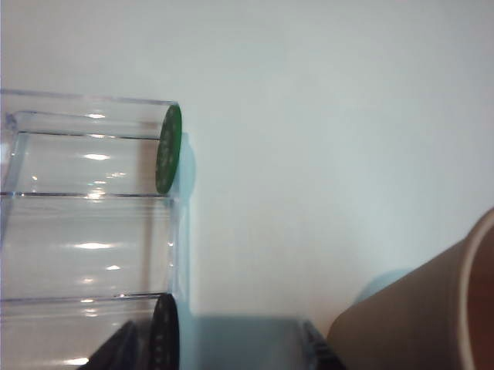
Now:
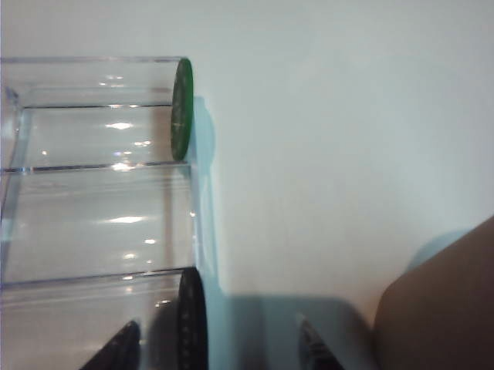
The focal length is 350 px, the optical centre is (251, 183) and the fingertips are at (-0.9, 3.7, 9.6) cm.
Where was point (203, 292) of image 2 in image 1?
[177, 316]
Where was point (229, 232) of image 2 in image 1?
[202, 260]
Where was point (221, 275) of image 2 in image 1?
[192, 299]
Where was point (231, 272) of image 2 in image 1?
[201, 296]
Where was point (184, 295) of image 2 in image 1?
[160, 318]
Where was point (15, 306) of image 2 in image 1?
[2, 320]
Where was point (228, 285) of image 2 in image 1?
[198, 308]
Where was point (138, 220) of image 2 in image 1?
[119, 245]
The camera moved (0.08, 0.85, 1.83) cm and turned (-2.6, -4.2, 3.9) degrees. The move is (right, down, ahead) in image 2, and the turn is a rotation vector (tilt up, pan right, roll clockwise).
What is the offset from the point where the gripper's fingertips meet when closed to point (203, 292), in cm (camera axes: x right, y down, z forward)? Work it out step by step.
Match in image 1: (177, 316)
Lens distortion: small
Without the rotation = (177, 316) rotated by (2.6, 4.2, -3.9) degrees = (213, 300)
Shift in x = 213 - 203 = 10 px
Pixels from centre = 213 - 251 = -38 px
Depth = (focal length * move right - pixels from centre * move ahead) / shift = (350 * 0.08 - (-38) * 1.83) / 10 = (28 - (-69.54)) / 10 = 97.54 / 10 = 9.8 cm
Right of the camera = (x - centre x) * depth / focal length = (203 - 251) * 9.8 / 350 = -1.3 cm
Down from the camera = (y - centre y) * depth / focal length = (292 - 183) * 9.8 / 350 = 3.1 cm
Offset = (right, down, depth) - fingertips = (-1.3, 3.1, 9.8) - (-0.9, 3.7, 9.6) = (-0.4, -0.6, 0.2) cm
Is that point where the fingertips would close? maybe
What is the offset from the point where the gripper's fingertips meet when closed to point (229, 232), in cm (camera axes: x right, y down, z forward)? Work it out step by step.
Match in image 1: (202, 260)
Lens distortion: small
Without the rotation = (202, 260) rotated by (2.6, 4.2, -3.9) degrees = (233, 245)
Shift in y = 245 - 232 = 13 px
Pixels from centre = 245 - 183 = 62 px
Depth = (focal length * move down - pixels from centre * move ahead) / shift = (350 * 0.85 - 62 * 1.83) / 13 = (297.5 - 113.46) / 13 = 184.04 / 13 = 14.2 cm
Right of the camera = (x - centre x) * depth / focal length = (229 - 251) * 14.2 / 350 = -0.9 cm
Down from the camera = (y - centre y) * depth / focal length = (232 - 183) * 14.2 / 350 = 2.0 cm
Offset = (right, down, depth) - fingertips = (-0.9, 2.0, 14.2) - (-0.9, 3.7, 9.6) = (0.0, -1.7, 4.6) cm
Is that point where the fingertips would close? no
